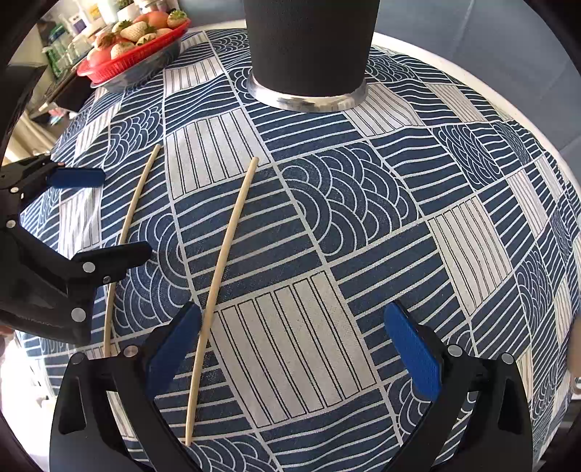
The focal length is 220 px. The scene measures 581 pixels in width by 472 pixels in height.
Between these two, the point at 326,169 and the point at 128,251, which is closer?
the point at 128,251

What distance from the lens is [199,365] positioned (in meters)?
0.102

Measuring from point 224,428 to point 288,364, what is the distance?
58 millimetres

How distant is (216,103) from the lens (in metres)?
0.167

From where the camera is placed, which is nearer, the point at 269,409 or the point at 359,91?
the point at 269,409

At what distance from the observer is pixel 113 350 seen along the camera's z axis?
0.103 meters

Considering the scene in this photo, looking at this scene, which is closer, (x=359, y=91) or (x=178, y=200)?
(x=178, y=200)

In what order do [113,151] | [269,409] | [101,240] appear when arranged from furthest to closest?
[113,151] → [101,240] → [269,409]

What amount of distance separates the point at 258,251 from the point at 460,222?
0.142 meters

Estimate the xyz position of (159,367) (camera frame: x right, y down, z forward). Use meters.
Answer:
(-0.047, 0.046, 0.062)

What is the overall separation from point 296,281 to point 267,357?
4.3 cm

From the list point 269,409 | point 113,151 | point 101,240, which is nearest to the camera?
point 269,409

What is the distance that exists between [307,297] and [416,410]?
4.05 inches

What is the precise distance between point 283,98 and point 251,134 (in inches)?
1.77

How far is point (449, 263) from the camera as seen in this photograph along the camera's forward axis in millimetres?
118

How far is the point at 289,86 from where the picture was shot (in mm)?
147

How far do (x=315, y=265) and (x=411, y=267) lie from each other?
0.058 m

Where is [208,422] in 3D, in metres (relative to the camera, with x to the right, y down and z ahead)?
(-0.047, 0.104, 0.091)

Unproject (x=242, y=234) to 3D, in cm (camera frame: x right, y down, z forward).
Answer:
(-2.7, -0.4, 12.6)

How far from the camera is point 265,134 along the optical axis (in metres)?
0.152

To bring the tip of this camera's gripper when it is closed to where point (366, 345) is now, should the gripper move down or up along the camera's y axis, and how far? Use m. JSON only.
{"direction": "down", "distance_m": 0.019}

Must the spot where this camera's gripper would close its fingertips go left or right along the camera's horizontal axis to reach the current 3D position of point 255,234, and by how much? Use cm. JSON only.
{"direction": "left", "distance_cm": 2.1}

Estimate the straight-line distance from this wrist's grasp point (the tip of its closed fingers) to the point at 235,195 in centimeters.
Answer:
7.4

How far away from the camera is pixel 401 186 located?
135 mm

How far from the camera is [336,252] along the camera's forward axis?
0.122 metres

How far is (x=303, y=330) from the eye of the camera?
0.109 m

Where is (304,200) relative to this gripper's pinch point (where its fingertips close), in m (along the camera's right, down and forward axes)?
(0.008, -0.061, 0.004)
